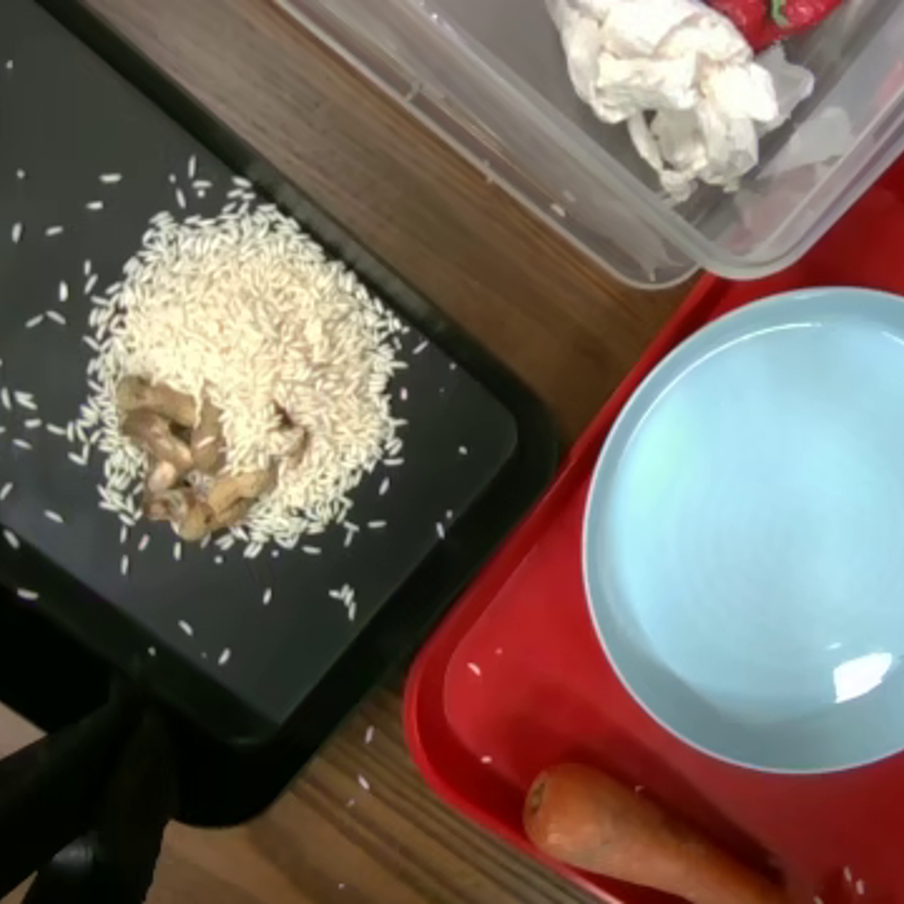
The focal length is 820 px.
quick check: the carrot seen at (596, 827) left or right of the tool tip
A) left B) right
B

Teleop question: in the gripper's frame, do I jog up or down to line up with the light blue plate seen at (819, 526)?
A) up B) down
B

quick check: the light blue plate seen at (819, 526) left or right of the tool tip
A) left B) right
B

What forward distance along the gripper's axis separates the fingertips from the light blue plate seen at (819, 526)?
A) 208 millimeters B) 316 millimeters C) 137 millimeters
A

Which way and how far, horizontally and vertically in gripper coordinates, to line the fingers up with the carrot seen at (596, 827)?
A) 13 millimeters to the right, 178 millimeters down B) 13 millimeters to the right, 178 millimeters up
A

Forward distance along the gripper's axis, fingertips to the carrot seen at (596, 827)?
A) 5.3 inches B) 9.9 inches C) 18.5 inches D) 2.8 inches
A

